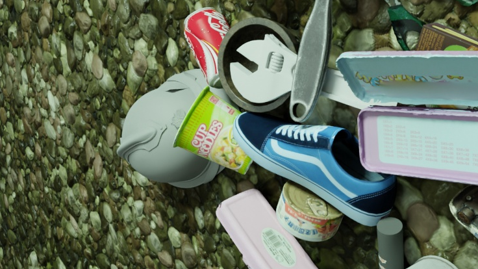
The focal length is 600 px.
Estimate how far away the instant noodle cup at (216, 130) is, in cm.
83.4
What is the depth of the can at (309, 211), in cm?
76.7
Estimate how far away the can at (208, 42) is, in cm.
85.1
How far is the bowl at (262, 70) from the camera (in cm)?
78.8
